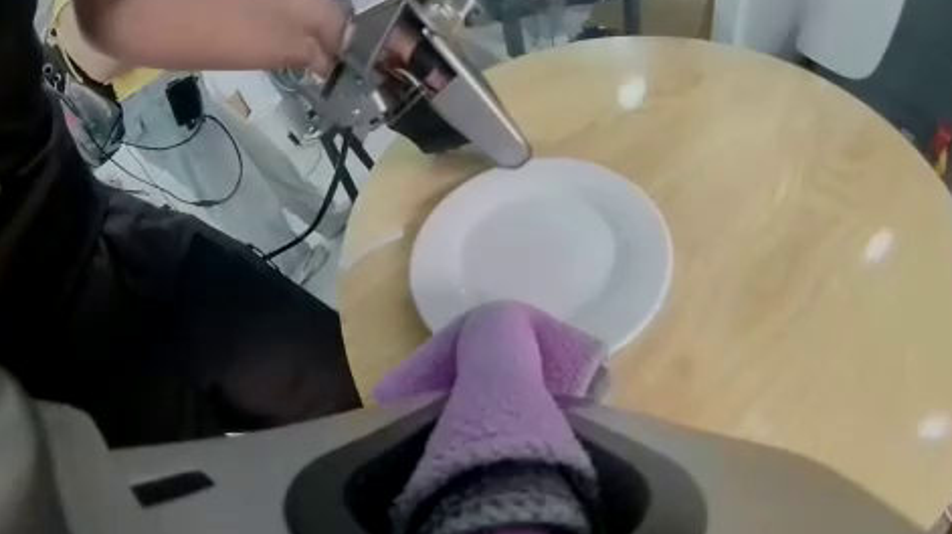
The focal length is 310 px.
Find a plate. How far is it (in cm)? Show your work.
Pixel: (538, 245)
Opposite edges: (416, 235), (671, 265)
Size in the image = √((671 − 416)² + (265 − 235)²) = 257 px
Physical size ≈ 15.6 cm
Depth = focal length × physical size / size in the image = 310 × 15.6 / 257 = 18.8 cm
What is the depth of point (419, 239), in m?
0.20
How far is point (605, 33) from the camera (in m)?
1.16
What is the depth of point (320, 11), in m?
0.16
